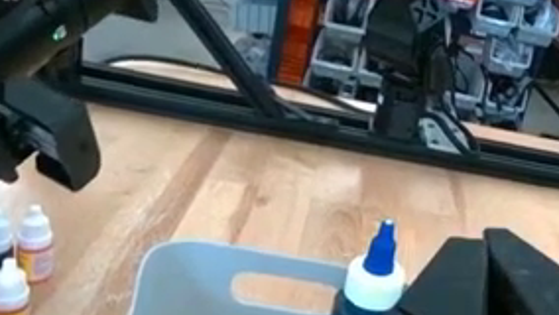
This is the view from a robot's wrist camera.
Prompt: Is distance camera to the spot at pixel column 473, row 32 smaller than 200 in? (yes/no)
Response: yes

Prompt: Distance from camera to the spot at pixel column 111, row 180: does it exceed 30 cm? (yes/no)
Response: yes

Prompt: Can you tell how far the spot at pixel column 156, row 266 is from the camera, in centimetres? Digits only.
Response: 33.3

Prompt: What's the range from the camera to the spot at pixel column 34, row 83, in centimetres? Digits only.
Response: 32.0

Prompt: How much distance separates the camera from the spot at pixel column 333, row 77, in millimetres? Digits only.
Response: 2319

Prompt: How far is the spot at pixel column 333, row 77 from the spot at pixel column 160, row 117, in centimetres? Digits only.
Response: 166.2

